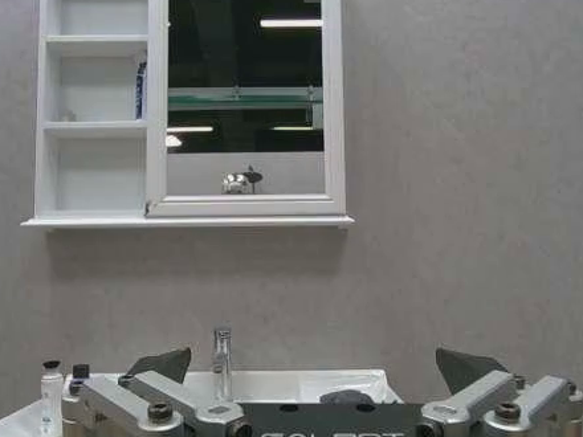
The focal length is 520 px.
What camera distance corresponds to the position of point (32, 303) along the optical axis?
1314 millimetres

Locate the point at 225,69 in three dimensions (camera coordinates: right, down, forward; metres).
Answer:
(-0.165, -0.375, 1.313)

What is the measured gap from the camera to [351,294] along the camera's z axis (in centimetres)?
133.7

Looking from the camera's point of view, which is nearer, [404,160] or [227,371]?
[227,371]

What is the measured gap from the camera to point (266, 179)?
1286 millimetres

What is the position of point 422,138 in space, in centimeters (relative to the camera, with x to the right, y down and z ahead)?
(34.7, -21.2, 138.1)

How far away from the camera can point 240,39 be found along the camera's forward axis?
52.06 inches

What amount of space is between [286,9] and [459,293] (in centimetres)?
85.7

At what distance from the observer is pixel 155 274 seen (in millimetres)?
1331

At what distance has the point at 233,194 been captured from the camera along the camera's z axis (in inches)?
50.27

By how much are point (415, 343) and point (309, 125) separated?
625mm

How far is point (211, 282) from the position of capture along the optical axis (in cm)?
133.3

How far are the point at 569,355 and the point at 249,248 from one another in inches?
34.67

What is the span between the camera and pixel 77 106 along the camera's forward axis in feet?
4.473

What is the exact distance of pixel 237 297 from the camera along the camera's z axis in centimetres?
133.1

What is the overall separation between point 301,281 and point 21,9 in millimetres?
1041

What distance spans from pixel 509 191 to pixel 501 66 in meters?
0.341

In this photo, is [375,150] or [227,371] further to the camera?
[375,150]

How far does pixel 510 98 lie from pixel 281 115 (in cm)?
62.6

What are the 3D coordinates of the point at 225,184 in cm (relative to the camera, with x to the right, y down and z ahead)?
(-16.2, -8.2, 128.0)
